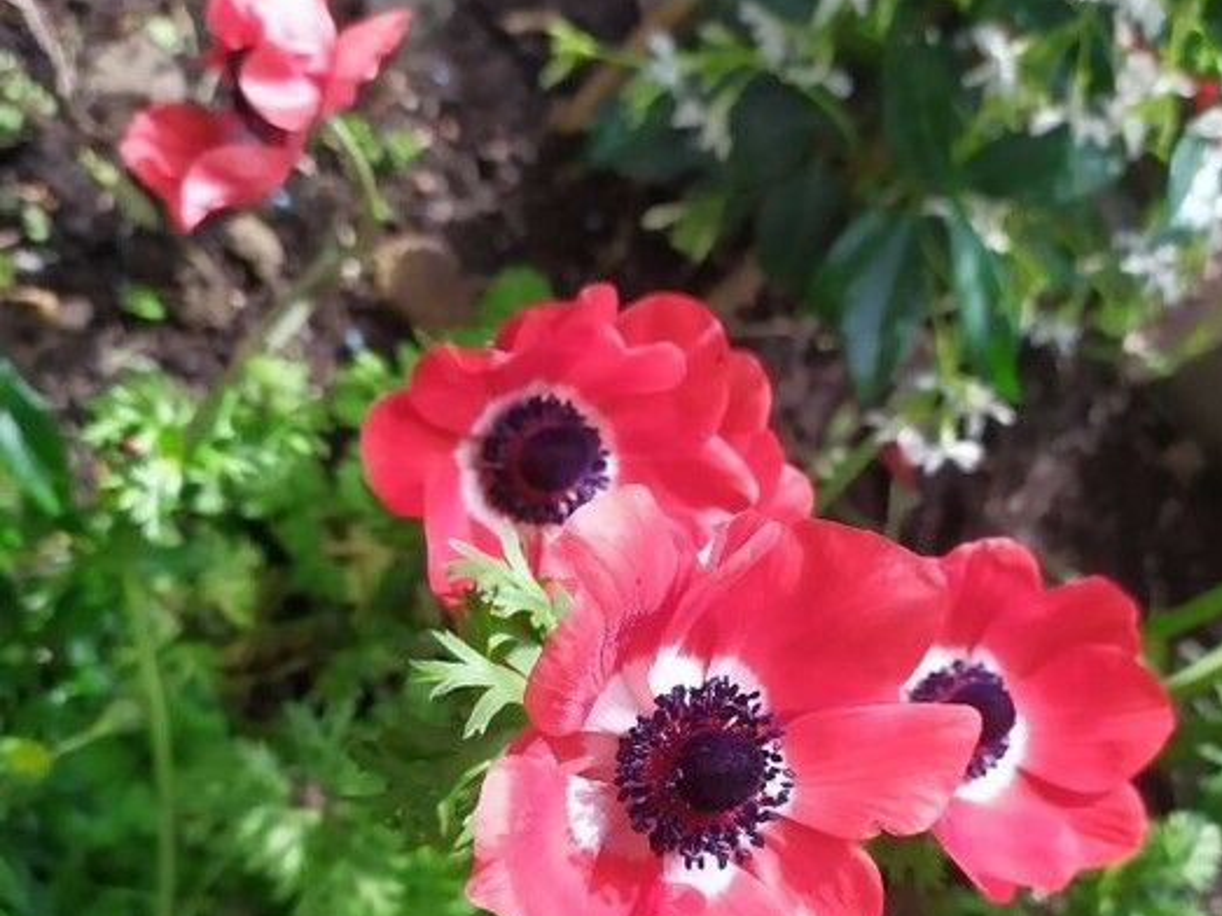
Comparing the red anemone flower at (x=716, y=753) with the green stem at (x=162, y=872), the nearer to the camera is the red anemone flower.
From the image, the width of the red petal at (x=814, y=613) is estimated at 3.5 centimeters.
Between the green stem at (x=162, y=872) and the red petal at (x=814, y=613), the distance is 15.7 centimeters.
